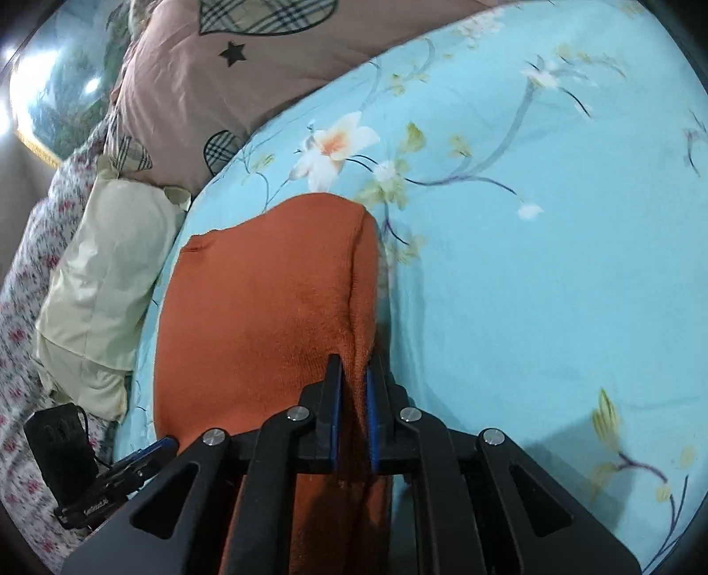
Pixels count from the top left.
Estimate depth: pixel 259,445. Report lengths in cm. Roughly 6.5 centimeters
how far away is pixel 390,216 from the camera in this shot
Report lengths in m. Roughly 0.174 meters
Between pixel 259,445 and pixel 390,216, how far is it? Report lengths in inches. Roughly 6.0 inches
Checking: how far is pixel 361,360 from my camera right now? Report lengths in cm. Roughly 11.3 centimeters
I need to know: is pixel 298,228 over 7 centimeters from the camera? Yep
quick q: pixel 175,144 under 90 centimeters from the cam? Yep
